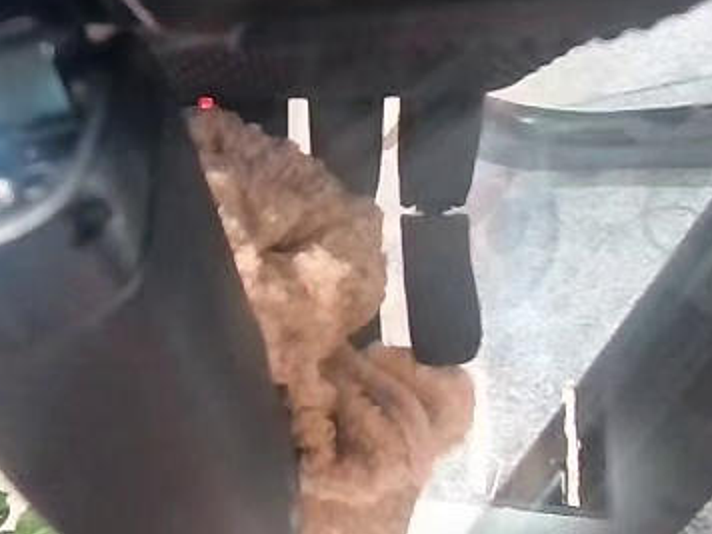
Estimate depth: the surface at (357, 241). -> 9.9 centimeters.
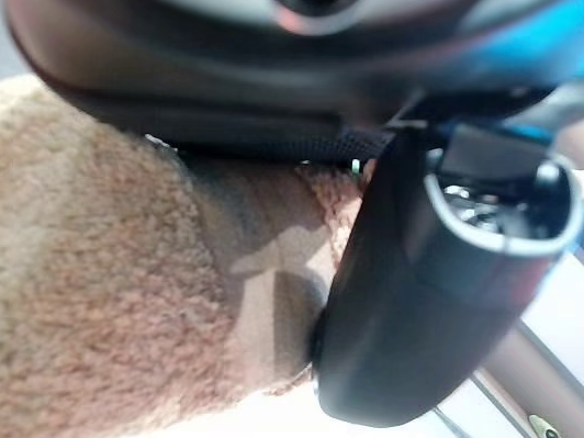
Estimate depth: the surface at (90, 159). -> 7.1 centimeters.
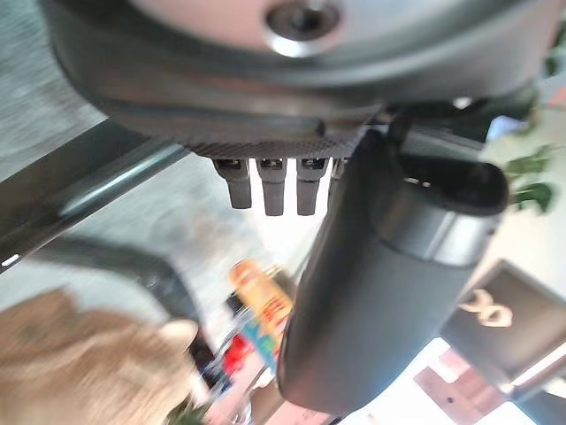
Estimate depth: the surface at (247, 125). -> 6.2 centimeters.
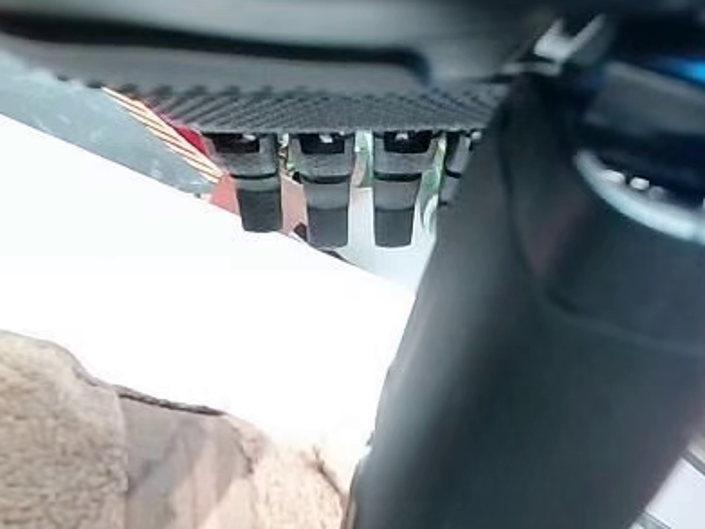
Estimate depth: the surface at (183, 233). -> 27.6 centimeters.
